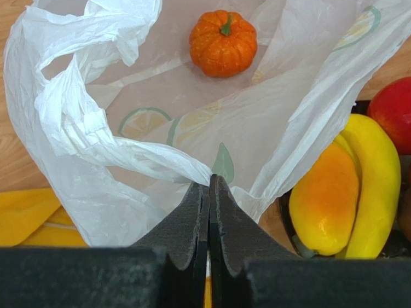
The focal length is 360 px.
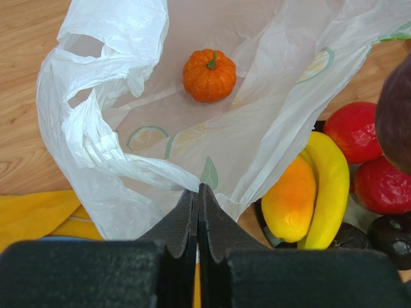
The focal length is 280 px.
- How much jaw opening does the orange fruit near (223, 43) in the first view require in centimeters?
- Approximately 8.0 cm.
